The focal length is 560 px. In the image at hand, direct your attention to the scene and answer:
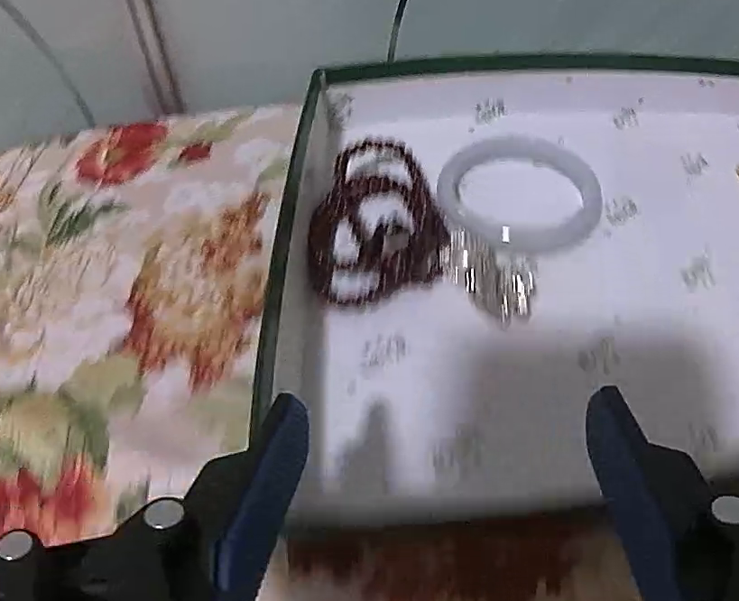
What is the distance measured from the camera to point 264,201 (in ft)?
0.80

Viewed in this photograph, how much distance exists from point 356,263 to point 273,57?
185mm

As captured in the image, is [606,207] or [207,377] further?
[606,207]

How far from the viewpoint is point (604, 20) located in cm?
28.1

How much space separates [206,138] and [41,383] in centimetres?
15.9

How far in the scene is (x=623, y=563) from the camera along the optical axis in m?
0.13

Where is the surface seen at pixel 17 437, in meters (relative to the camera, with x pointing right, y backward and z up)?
(-0.140, -0.181, -0.055)

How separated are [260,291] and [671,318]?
15.5cm

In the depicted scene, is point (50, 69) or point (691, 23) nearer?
point (691, 23)

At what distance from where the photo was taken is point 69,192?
10.87 inches

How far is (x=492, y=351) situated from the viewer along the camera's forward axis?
0.18 meters

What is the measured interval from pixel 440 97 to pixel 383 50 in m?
0.08

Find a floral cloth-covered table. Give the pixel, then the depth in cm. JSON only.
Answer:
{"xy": [18, 345], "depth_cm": 21.0}

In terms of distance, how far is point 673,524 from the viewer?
0.227 ft

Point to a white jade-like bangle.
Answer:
[521,191]

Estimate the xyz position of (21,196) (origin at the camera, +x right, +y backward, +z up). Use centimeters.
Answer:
(-21.3, -28.2, 5.7)

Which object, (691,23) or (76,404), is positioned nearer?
(76,404)

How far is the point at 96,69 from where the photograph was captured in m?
0.32

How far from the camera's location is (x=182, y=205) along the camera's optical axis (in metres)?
0.25
